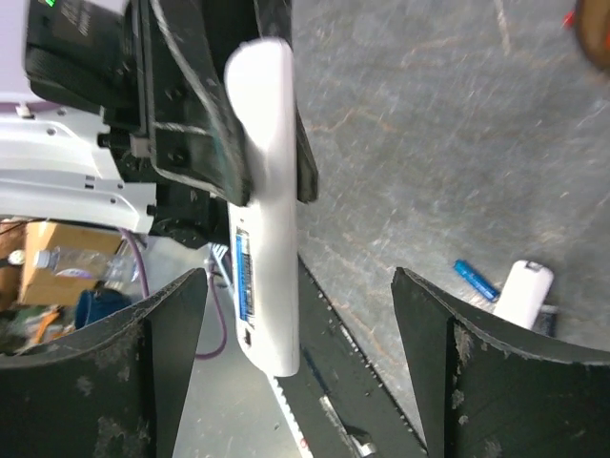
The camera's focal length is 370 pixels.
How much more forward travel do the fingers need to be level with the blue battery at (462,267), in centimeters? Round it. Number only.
9
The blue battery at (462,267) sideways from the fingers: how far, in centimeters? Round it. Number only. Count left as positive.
-14
